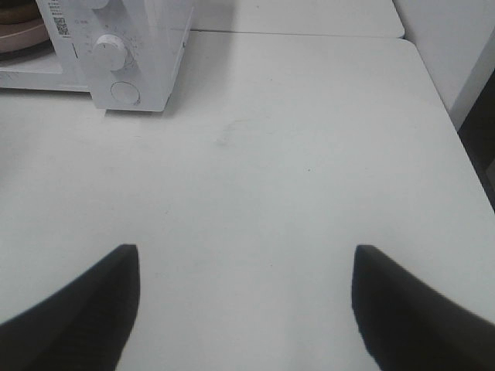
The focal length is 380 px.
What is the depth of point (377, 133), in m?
0.528
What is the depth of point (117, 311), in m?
0.098
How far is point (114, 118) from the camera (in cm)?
53.4
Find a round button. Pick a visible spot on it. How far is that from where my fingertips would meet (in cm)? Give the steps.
Where the fingertips would meet: at (248, 270), depth ~ 12.0 cm
Round button: at (124, 92), depth ~ 49.7 cm
Forward = object depth - fingertip depth = 49.7 - 12.0 = 37.7 cm
Right of the fingertips ~ -15.7 cm
Down from the fingertips ~ -13.1 cm
Total distance = sqrt(forward**2 + right**2 + down**2) = sqrt(37.7**2 + (-15.7)**2 + (-13.1)**2) = 42.9 cm
